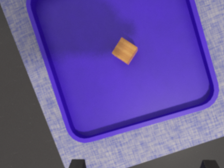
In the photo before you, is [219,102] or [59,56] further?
[59,56]

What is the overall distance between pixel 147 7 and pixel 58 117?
252 millimetres

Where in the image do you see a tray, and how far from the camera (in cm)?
[103,80], 33.5 cm

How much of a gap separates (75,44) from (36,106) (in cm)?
85.5

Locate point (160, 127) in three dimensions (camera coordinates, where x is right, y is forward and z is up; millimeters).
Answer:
(85, 323, -78)

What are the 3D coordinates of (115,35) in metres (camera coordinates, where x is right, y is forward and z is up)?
(0.006, 0.330, 0.084)

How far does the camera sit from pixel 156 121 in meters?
0.304

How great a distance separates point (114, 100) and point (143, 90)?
0.179 ft

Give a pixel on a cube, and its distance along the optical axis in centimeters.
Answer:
(124, 51), 29.8 centimeters

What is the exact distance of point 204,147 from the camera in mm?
949

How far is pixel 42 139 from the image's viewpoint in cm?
108.9

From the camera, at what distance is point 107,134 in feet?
1.041

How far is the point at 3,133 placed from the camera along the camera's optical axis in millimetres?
1124

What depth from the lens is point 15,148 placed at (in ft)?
3.659

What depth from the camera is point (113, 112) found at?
333 millimetres

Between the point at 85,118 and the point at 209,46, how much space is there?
9.79 inches

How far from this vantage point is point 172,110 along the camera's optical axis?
1.039ft
